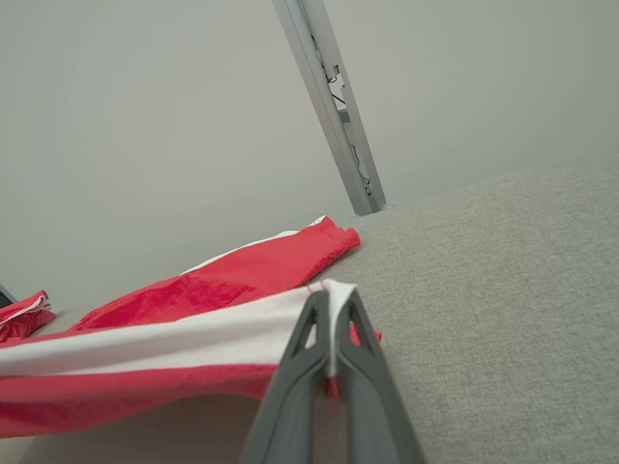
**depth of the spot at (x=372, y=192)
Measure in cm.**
71.5cm from the camera.

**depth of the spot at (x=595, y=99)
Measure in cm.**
That's 56.5cm.

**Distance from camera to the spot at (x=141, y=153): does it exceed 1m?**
No.

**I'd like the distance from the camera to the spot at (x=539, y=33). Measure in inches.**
Its depth is about 21.4in.

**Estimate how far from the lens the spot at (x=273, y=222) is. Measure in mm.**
That's 766mm.

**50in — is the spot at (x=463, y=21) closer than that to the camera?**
Yes.

